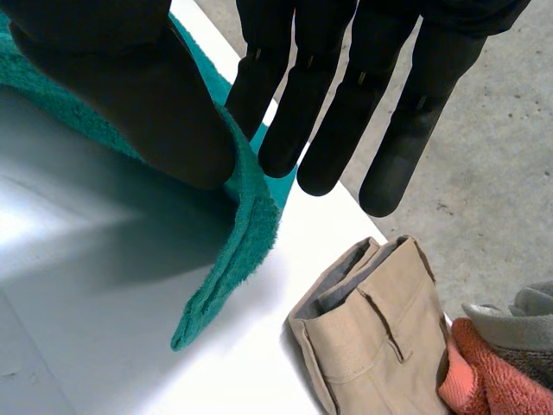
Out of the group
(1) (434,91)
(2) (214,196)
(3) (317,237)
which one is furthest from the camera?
(3) (317,237)

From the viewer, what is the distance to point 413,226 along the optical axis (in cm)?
58.9

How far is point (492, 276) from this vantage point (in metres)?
0.547

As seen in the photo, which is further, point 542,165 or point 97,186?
point 542,165

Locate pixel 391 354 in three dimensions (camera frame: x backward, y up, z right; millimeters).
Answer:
(-210, -93, 74)

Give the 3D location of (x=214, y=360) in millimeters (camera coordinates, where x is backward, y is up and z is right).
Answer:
(-172, -79, -30)

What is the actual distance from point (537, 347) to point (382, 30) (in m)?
0.206

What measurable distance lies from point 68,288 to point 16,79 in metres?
0.128

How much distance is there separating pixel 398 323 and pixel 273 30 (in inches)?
7.83

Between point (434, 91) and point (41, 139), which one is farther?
point (41, 139)

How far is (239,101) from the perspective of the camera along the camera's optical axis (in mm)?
130

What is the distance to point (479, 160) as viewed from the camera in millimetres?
529

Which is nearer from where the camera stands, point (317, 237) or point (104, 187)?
point (104, 187)

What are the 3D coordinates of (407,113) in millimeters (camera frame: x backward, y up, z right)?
(-117, 31, 46)

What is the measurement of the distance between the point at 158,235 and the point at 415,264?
220 mm

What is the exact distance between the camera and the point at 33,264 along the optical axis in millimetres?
138

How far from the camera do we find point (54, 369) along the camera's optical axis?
12.1 cm

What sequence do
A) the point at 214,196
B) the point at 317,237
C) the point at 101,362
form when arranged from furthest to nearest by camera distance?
1. the point at 317,237
2. the point at 214,196
3. the point at 101,362

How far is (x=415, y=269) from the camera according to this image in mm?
296

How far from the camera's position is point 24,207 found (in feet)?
0.501

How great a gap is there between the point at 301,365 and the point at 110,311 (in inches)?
4.90

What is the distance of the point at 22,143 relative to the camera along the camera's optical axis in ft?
0.580

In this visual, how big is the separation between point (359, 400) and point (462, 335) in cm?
13.9
